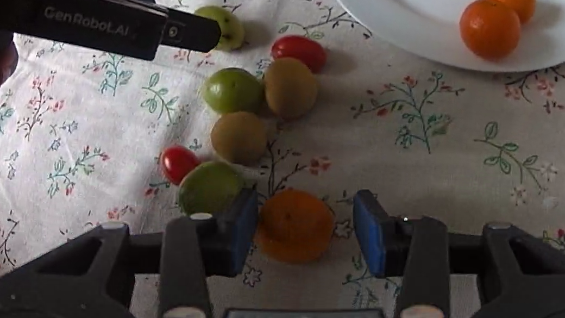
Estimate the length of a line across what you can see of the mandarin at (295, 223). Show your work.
Real size ≈ 3.2 cm
Opposite edges: (286, 263), (304, 191)
Size in the image = √((304 − 286)² + (263 − 191)²) = 74 px
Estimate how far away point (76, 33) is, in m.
0.132
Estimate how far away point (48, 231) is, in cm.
20.9
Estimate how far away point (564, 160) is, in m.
0.168
